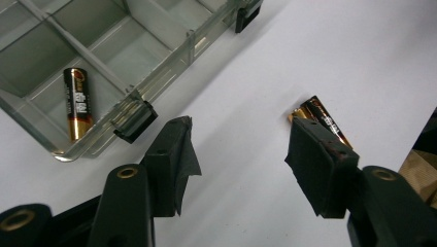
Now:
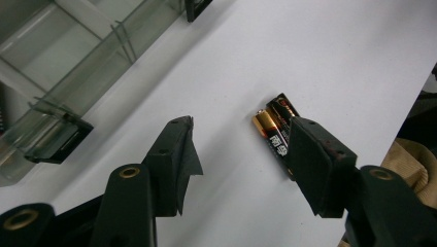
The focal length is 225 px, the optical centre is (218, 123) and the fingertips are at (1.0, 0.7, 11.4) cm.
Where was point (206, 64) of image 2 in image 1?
[249, 68]
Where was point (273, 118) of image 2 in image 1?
[307, 116]
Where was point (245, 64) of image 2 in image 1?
[283, 69]
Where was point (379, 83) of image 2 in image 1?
[400, 92]
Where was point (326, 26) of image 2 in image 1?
[353, 39]
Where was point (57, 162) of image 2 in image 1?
[130, 141]
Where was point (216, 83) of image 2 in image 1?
[258, 85]
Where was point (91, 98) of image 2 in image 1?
[159, 91]
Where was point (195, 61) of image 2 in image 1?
[240, 65]
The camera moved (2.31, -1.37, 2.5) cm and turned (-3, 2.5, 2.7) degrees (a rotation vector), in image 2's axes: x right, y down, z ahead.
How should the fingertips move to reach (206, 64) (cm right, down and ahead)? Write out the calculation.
Same point in image 1: (249, 68)
Lens distortion: small
With the camera's turn undone = (249, 68) rotated by (3, -2.5, -2.7) degrees = (237, 54)
Disparity in x = 237 - 206 = 31 px
Pixels from centre = 237 - 218 = 19 px
Depth = (focal length * move right - pixels from centre * move ahead) / disparity = (225 * 2.31 - 19 * 2.5) / 31 = (519.75 - 47.5) / 31 = 472.25 / 31 = 15.2 cm
Right of the camera = (x - centre x) * depth / focal length = (206 - 218) * 15.2 / 225 = -0.8 cm
Down from the camera = (y - centre y) * depth / focal length = (64 - 123) * 15.2 / 225 = -4.0 cm
From the fingertips = (right, down, depth) - fingertips = (-0.8, -4.0, 15.2) - (1.0, 0.7, 11.4) = (-1.8, -4.7, 3.8) cm
Between the fingers? no
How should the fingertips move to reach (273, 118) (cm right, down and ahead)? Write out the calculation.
Same point in image 1: (307, 116)
Lens distortion: small
With the camera's turn undone = (307, 116) rotated by (3, -2.5, -2.7) degrees = (295, 100)
Disparity in x = 295 - 273 = 22 px
Pixels from centre = 295 - 218 = 77 px
Depth = (focal length * move right - pixels from centre * move ahead) / disparity = (225 * 2.31 - 77 * 2.5) / 22 = (519.75 - 192.5) / 22 = 327.25 / 22 = 14.9 cm
Right of the camera = (x - centre x) * depth / focal length = (273 - 218) * 14.9 / 225 = 3.6 cm
Down from the camera = (y - centre y) * depth / focal length = (118 - 123) * 14.9 / 225 = -0.3 cm
From the fingertips = (right, down, depth) - fingertips = (3.6, -0.3, 14.9) - (1.0, 0.7, 11.4) = (2.6, -1.0, 3.5) cm
Between the fingers? no
